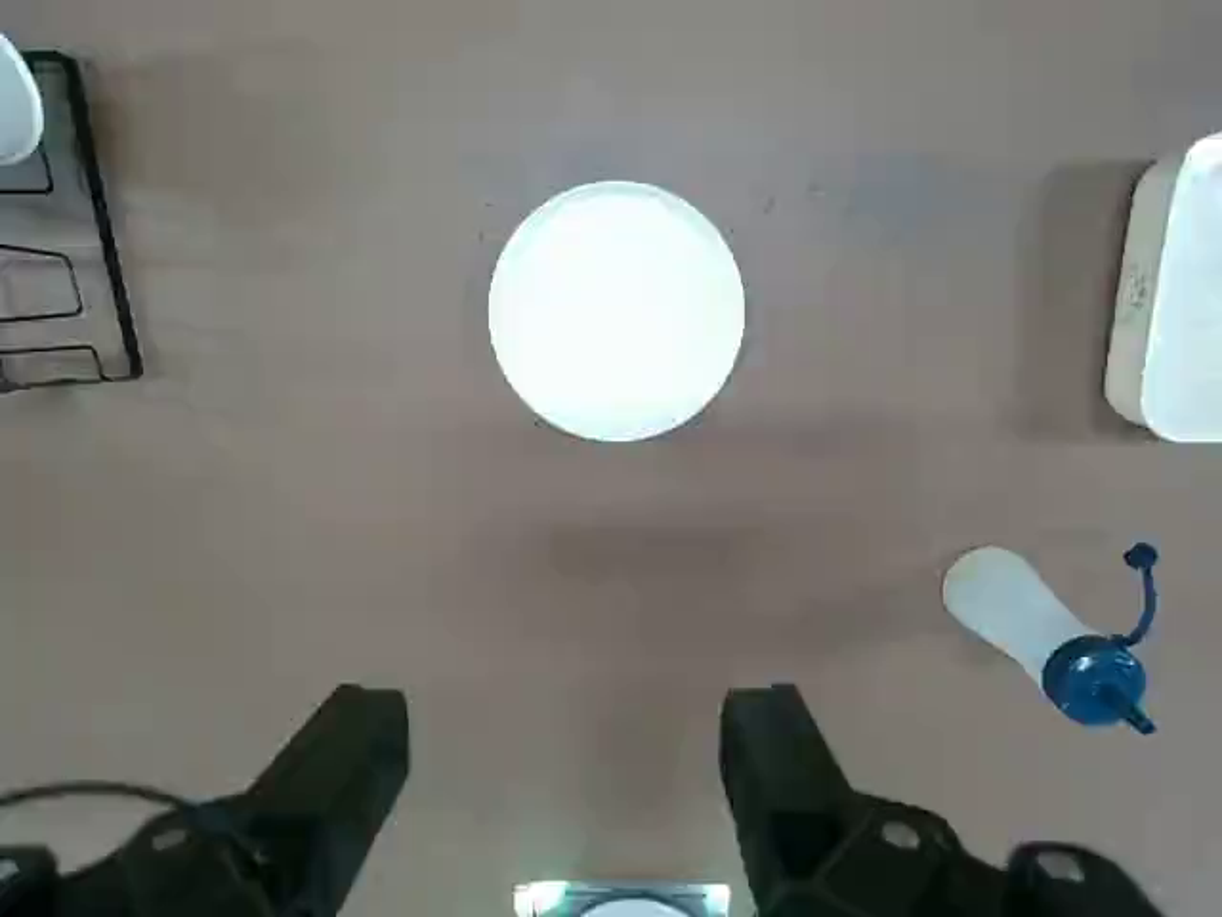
Input: Could you tell me the width of the round plate near column 617, row 314? Measure in cm. Return JSON.
Output: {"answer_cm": 18.3}
Input: Give me the depth of the bottle near column 1089, row 673. Measure in cm. Return JSON.
Output: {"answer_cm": 43.3}
Input: What is the distance between the camera and the round plate near column 617, row 314? Measure in cm. Return JSON.
Output: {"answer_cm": 54.7}
Input: Estimate the true distance between the bottle near column 1089, row 673 and the round plate near column 617, row 314. Measure in cm. Return JSON.
Output: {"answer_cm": 38.2}
